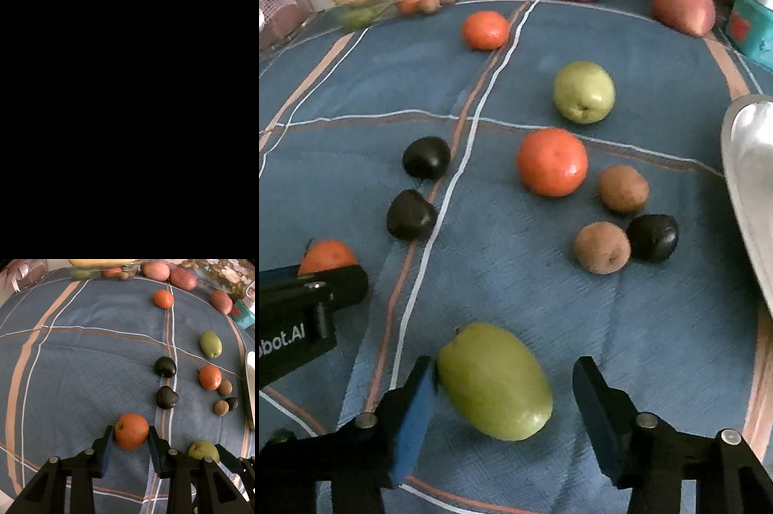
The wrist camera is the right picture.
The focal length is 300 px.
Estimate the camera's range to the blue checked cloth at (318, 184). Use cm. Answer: I'd say 17.3 cm.
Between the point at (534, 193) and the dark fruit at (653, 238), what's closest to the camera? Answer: The dark fruit at (653, 238), by the look of it.
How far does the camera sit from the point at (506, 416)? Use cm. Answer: I'd estimate 9.4 cm.
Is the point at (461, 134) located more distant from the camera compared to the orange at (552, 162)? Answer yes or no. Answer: Yes
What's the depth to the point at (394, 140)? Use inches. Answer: I'd estimate 7.0 in.
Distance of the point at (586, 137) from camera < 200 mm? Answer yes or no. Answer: Yes
